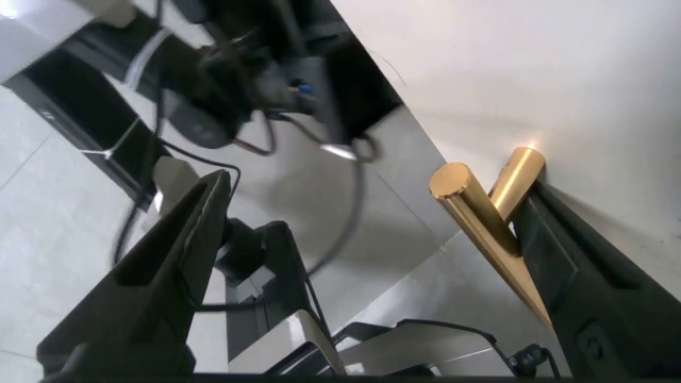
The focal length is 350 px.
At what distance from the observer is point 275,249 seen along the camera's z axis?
794 millimetres

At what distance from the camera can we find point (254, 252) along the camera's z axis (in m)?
0.77

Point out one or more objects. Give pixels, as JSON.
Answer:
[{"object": "handle", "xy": [484, 230]}]

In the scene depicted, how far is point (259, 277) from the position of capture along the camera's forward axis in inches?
29.68
